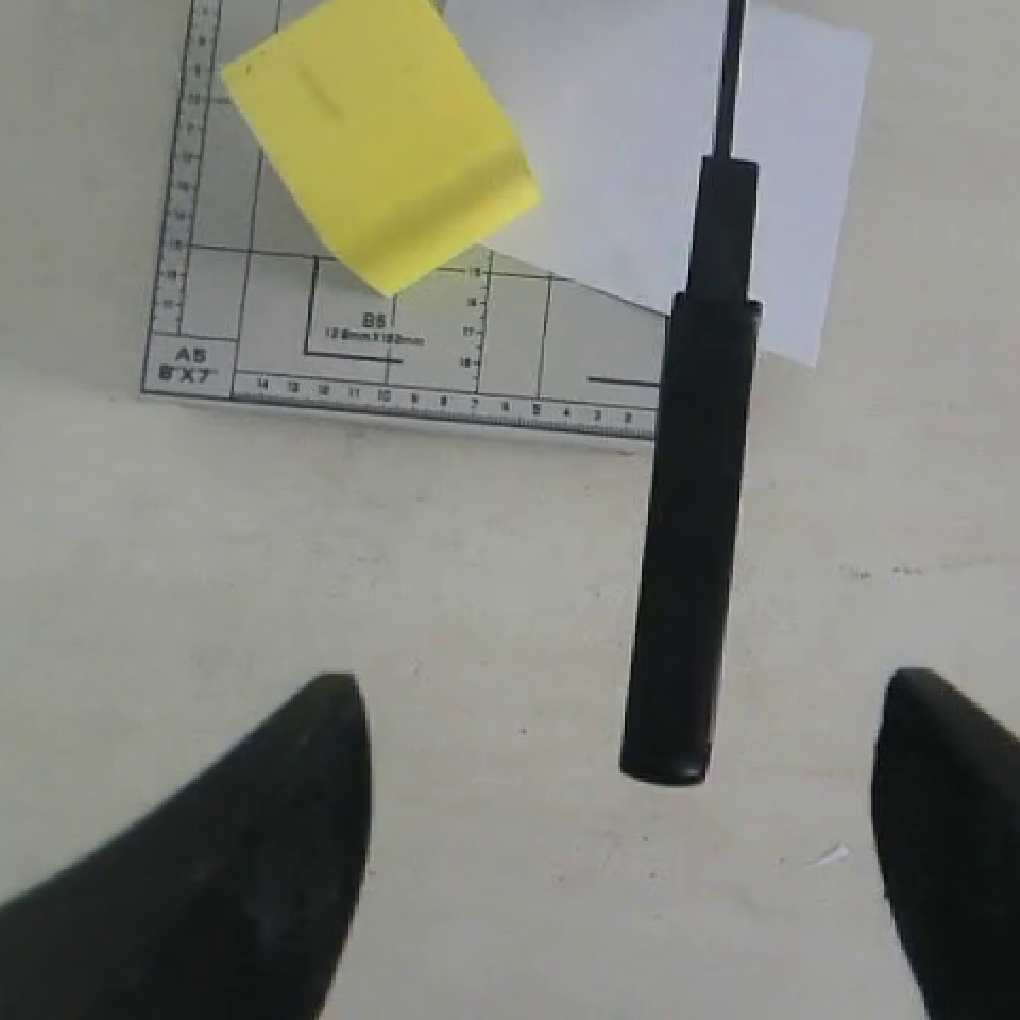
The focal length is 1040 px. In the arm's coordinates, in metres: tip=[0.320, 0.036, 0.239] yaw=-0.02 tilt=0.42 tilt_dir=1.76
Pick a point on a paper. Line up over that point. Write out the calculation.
Paper: at (392, 147)
Where the gripper would land: (655, 654)
Error right in the picture ~ -0.077 m
Error up in the picture ~ 0.126 m
Picture right, in the arm's axes = (cos(yaw), sin(yaw)) = (cos(-0.02), sin(-0.02)) = (1.000, -0.020)
Picture up, in the arm's axes = (-sin(yaw), cos(yaw)) = (0.020, 1.000)
Move = error right * picture right + error up * picture up = -0.077 * (1.000, -0.020) + 0.126 * (0.020, 1.000) = (-0.074, 0.128) m
Goal = tip + move = (0.320, 0.036) + (-0.074, 0.128) = (0.246, 0.164) m
Distance to move = sqrt((-0.074)**2 + 0.128**2) = 0.148 m
Already lined up (within 0.02 m)? 0.148 >= 0.02, so no
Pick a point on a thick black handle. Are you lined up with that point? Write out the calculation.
Thick black handle: at (712, 334)
Where the gripper would land: (655, 654)
Error right in the picture ~ 0.011 m
Error up in the picture ~ 0.065 m
Picture right, in the arm's axes = (cos(yaw), sin(yaw)) = (cos(-0.02), sin(-0.02)) = (1.000, -0.020)
Picture up, in the arm's axes = (-sin(yaw), cos(yaw)) = (0.020, 1.000)
Move = error right * picture right + error up * picture up = 0.011 * (1.000, -0.020) + 0.065 * (0.020, 1.000) = (0.012, 0.065) m
Goal = tip + move = (0.320, 0.036) + (0.012, 0.065) = (0.332, 0.101) m
Distance to move = sqrt(0.012**2 + 0.065**2) = 0.066 m
Lined up (within 0.02 m)? 0.066 >= 0.02, so no
